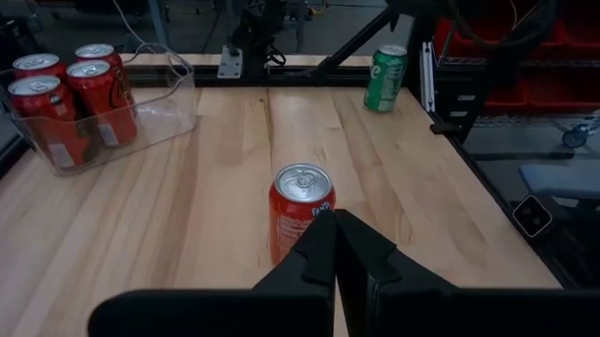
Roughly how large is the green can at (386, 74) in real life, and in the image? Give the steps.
True size: about 12.9 cm
Opposite edges: (378, 112), (393, 45)
Size in pixels = sqrt((393 - 378)^2 + (112 - 45)^2) = 69 px
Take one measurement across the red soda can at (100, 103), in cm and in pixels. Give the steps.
True size: about 5.7 cm
Opposite edges: (87, 111), (122, 91)
Size in pixels = sqrt((122 - 87)^2 + (111 - 91)^2) = 40 px
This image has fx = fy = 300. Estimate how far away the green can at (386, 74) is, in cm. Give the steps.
Distance from the camera = focal length * true size / size in pixels = 300 * 12.9 / 69 = 56.1 cm
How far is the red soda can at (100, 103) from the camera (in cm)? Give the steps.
Distance from the camera = focal length * true size / size in pixels = 300 * 5.7 / 40 = 42.8 cm
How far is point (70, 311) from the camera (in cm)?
30.6
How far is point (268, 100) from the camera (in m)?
0.643
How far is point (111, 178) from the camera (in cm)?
44.9
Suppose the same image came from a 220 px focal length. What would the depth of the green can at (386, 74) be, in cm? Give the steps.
Distance from the camera = focal length * true size / size in pixels = 220 * 12.9 / 69 = 41.1 cm
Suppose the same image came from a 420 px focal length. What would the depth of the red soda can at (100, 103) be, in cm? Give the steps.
Distance from the camera = focal length * true size / size in pixels = 420 * 5.7 / 40 = 59.9 cm
